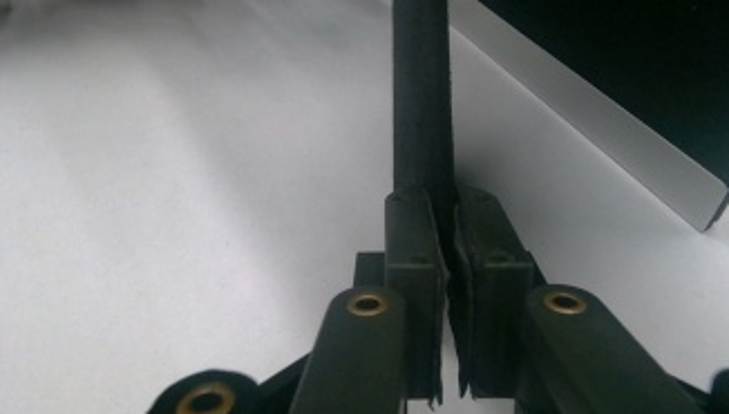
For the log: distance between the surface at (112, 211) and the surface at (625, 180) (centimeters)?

Roughly 17.1 centimeters.

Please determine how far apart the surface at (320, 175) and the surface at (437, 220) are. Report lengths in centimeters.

The distance is about 7.9 centimeters.

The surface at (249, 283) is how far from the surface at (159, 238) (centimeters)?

3.7 centimeters or so.

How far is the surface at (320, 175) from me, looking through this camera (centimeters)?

The depth is 16.8 centimeters.

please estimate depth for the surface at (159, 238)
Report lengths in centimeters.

Roughly 16.3 centimeters from the viewpoint.

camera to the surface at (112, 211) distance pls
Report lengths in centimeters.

Its depth is about 17.3 centimeters.

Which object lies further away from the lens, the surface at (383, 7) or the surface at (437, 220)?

The surface at (383, 7) is more distant.

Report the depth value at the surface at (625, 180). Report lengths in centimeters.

Approximately 14.9 centimeters.

